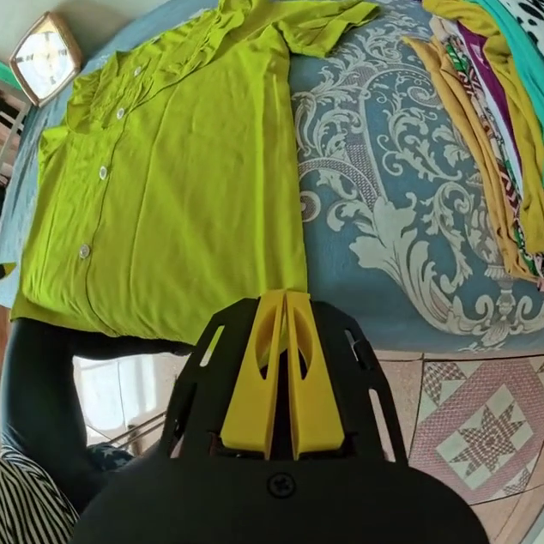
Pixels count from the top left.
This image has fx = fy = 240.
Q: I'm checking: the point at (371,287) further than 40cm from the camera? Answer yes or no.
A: no
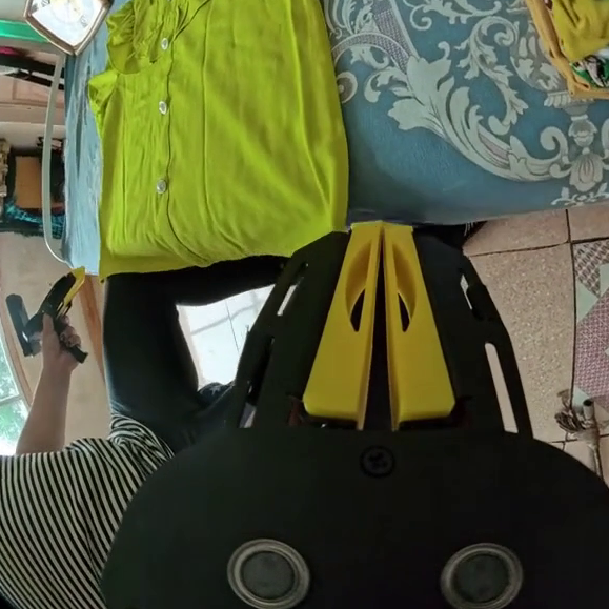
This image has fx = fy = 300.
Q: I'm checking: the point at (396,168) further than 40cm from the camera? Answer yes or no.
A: no
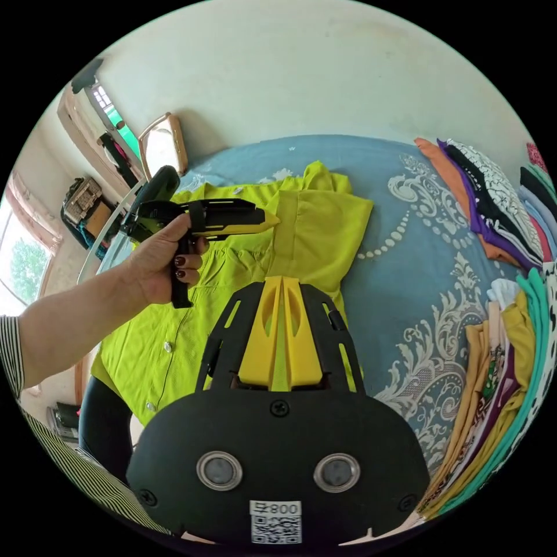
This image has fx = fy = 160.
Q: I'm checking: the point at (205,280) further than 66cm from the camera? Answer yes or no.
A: no
